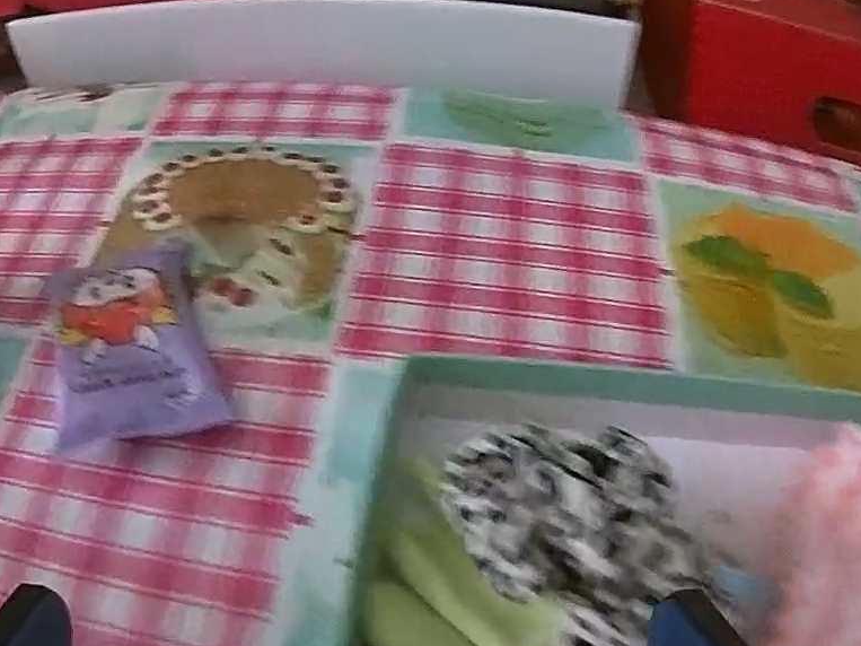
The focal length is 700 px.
distance camera the purple baby wipes pack
(Unit: inches) A rough figure will do.
9 inches.
What gripper opening do I need for the purple baby wipes pack? (Unit: inches) A rough figure will do.
2 inches.
